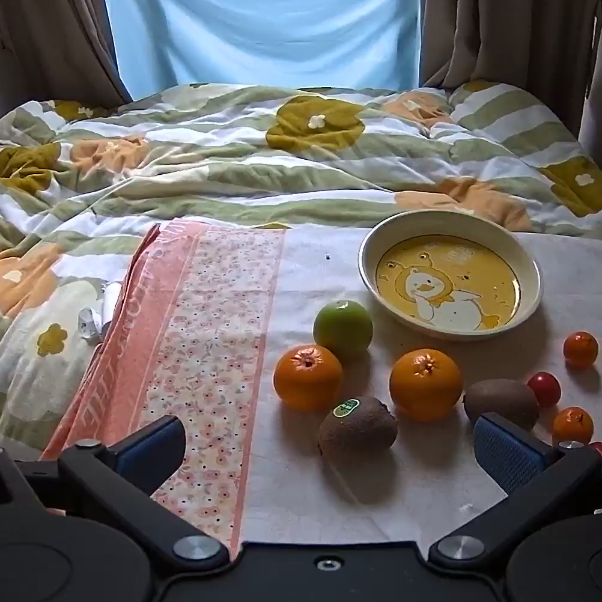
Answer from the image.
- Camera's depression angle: 46 degrees
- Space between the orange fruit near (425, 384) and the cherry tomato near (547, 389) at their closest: 73mm
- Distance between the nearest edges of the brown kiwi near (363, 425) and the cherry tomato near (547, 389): 132mm
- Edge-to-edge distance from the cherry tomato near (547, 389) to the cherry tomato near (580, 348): 42mm
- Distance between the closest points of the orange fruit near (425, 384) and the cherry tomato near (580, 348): 130mm
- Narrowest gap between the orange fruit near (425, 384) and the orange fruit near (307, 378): 41mm
